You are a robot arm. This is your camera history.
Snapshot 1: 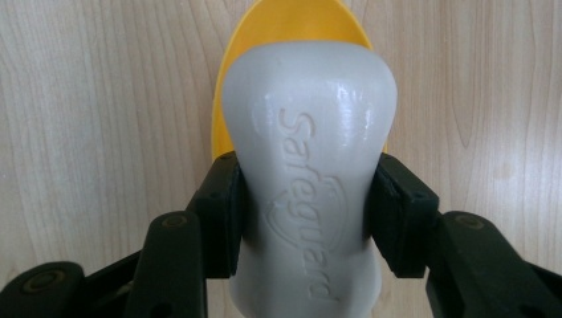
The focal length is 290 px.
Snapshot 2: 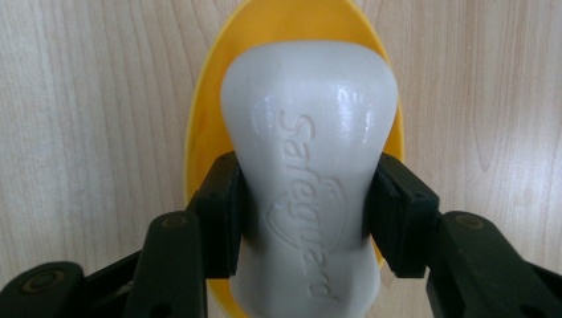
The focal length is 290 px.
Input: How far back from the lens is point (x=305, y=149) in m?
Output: 0.076 m
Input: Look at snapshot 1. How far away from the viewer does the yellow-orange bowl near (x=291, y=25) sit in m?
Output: 0.168 m
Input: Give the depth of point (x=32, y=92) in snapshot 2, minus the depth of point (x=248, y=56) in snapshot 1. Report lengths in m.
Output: 0.051 m
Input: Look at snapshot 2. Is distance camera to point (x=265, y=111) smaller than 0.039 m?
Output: no
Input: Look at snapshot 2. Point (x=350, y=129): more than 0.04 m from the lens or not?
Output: yes
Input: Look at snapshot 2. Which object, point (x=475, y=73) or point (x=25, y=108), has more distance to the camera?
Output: point (x=475, y=73)
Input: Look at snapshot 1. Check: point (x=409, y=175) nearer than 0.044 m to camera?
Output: no
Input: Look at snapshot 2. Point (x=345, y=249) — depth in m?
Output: 0.083 m
